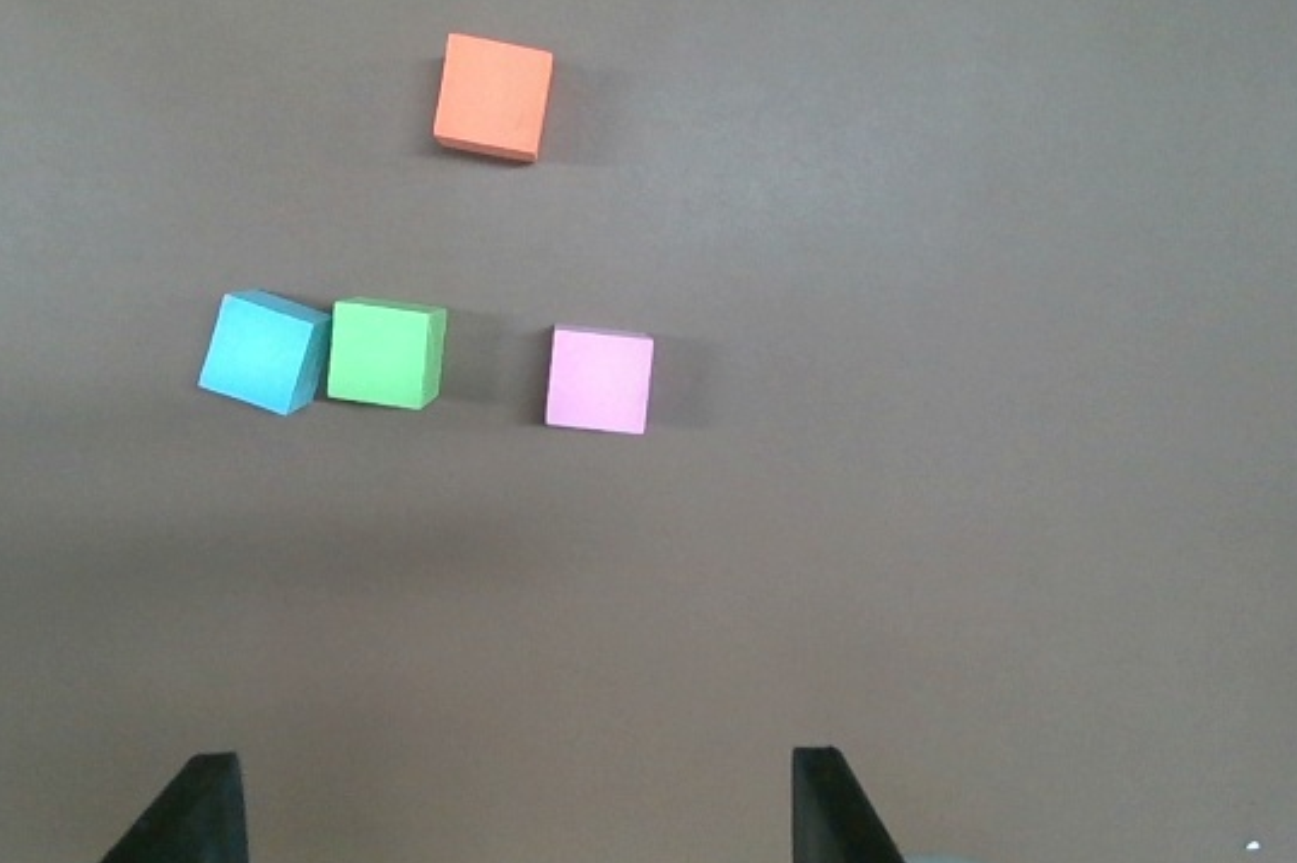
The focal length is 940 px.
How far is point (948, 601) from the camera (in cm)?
66.4
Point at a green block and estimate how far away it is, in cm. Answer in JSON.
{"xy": [386, 345], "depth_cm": 57.4}
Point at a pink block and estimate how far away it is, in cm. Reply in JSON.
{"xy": [601, 370], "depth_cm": 57.9}
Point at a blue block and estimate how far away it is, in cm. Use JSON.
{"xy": [268, 353], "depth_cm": 57.6}
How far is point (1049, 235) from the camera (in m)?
0.620
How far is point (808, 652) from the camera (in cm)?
67.1
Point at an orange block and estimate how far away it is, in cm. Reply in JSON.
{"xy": [493, 100], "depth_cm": 55.3}
